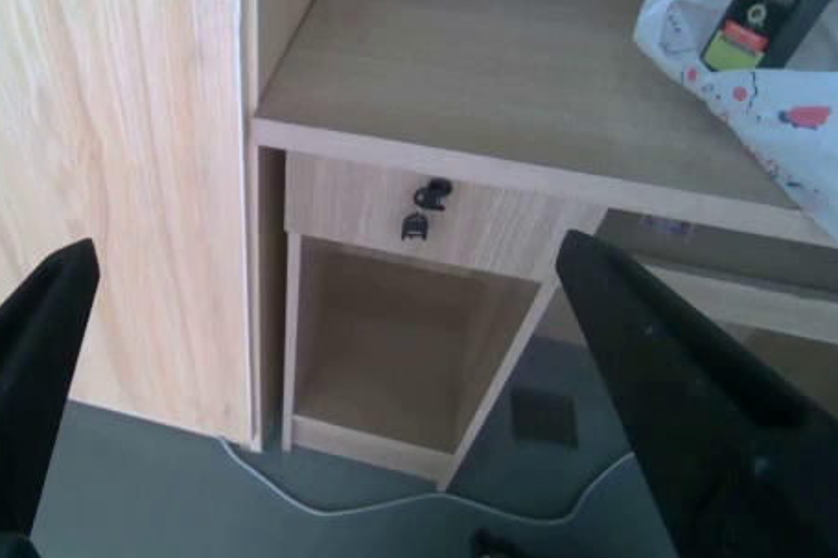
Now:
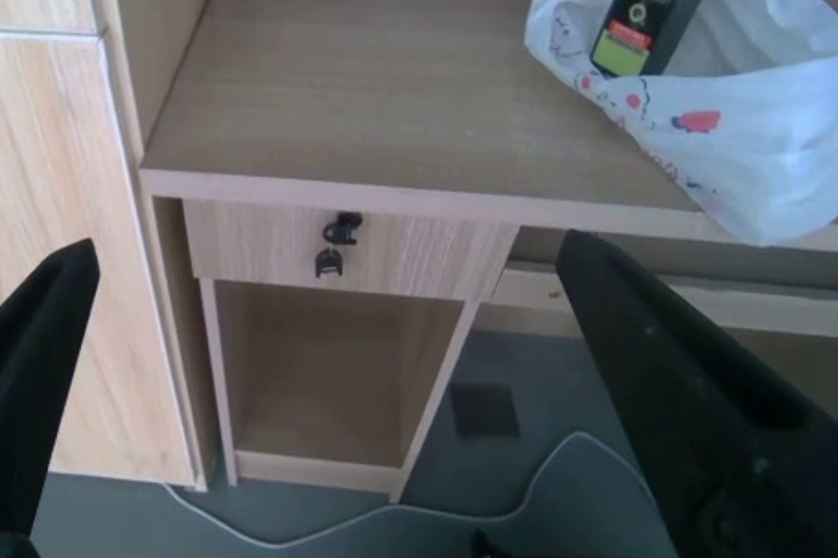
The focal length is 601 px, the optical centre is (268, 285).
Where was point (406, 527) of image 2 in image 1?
[450, 516]
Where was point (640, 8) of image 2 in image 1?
[759, 8]
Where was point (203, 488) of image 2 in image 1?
[258, 449]
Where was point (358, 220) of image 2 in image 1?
[448, 187]
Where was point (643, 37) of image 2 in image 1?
[759, 39]
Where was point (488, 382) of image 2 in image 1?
[552, 390]
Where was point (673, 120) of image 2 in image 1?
[780, 114]
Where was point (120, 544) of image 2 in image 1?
[175, 488]
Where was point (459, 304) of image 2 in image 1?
[535, 287]
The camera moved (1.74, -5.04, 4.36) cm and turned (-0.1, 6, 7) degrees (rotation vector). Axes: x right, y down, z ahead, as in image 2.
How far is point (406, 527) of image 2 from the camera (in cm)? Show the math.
In image 1: (450, 516)
Lens distortion: small
Corrected for the turn = (450, 516) rotated by (0.1, -6, -7) degrees = (409, 489)
Parallax in y = 489 − 527 = -38 px
Pixels from centre = 489 − 285 = 204 px
Depth = (focal length × move down − pixels from centre × move ahead) ÷ parallax = (601 × (-5.04) − 204 × 4.36) ÷ (-38) = (-3029.04 − 889.44) ÷ (-38) = -3918.48 ÷ (-38) = 103.1 cm
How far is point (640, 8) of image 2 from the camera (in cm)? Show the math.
In image 1: (759, 8)
Lens distortion: too large to triangulate
Depth by eye ≈ 53.6 cm
